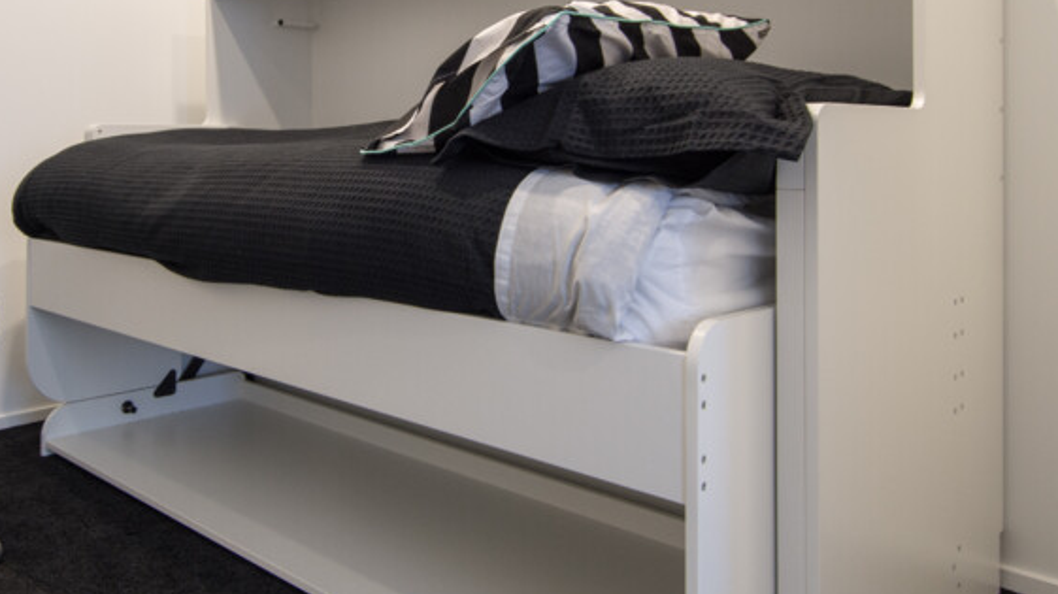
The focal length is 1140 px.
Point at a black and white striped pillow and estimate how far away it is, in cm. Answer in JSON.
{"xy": [557, 61], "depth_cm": 150.3}
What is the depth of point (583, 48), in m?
1.50
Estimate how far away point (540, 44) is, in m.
1.49
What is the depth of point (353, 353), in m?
1.73
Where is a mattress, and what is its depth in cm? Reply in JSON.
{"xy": [410, 225], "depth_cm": 156.5}
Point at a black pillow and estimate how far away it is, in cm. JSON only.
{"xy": [672, 121], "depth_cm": 137.1}
